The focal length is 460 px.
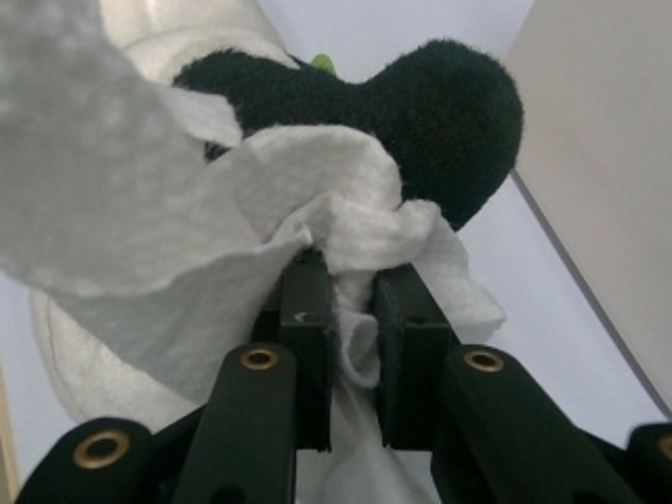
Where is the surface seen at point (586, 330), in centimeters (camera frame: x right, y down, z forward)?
(13.7, 4.3, 26.2)

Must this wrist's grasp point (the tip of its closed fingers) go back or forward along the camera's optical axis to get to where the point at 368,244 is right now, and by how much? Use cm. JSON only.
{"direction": "back", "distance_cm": 1.9}

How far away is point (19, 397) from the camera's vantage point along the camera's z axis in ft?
0.675

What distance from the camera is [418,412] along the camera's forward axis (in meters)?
0.078

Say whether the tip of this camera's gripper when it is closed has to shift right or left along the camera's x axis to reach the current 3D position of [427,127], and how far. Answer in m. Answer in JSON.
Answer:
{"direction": "right", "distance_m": 0.020}

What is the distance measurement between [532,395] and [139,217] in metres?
0.065

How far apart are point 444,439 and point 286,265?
0.146 ft

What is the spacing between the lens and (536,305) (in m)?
0.265

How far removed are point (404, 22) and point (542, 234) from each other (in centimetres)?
19.6

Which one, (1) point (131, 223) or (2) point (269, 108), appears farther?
(2) point (269, 108)

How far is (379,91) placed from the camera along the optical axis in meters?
0.103

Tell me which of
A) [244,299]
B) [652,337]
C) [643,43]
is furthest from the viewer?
[652,337]

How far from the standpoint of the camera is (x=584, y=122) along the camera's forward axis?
23.7 centimetres

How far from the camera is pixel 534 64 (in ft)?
0.847

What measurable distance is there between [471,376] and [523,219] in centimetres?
24.6

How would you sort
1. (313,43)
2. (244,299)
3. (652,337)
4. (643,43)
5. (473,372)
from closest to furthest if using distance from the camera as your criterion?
1. (473,372)
2. (244,299)
3. (643,43)
4. (652,337)
5. (313,43)

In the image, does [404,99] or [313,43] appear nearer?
[404,99]

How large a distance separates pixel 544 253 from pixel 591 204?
4.3cm

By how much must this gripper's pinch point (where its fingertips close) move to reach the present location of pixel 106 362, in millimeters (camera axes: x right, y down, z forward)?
(-63, 24, 9)

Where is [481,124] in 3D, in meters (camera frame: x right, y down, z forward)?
(0.031, -0.027, 0.099)

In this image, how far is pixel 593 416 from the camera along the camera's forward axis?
24.1 centimetres

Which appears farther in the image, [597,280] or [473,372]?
[597,280]

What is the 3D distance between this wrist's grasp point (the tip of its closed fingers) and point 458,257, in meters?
0.031

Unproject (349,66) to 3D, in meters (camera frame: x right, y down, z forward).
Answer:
(0.009, -0.134, 0.330)

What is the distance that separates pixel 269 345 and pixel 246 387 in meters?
0.010

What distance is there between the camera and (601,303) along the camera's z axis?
0.259 metres

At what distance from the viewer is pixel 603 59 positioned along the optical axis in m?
0.216
